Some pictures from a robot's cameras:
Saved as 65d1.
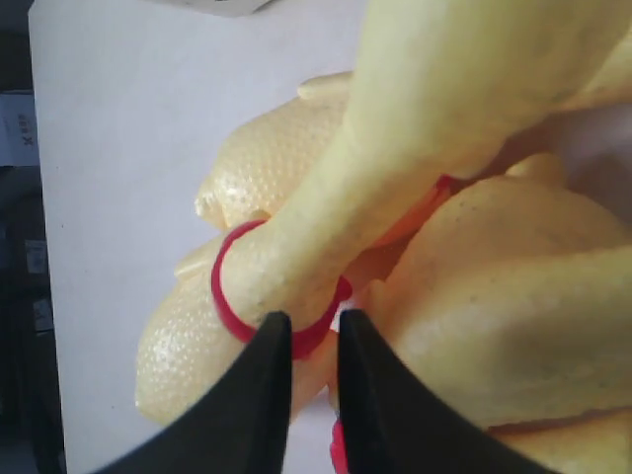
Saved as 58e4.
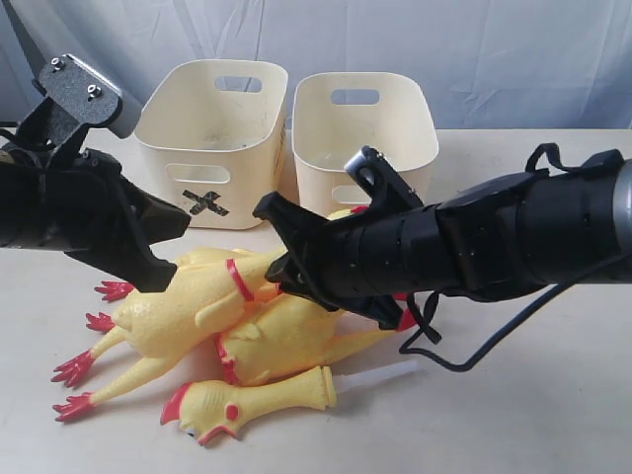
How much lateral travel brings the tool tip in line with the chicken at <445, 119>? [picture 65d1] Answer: right: 22 mm
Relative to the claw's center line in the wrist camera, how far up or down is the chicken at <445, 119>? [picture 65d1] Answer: up: 59 mm
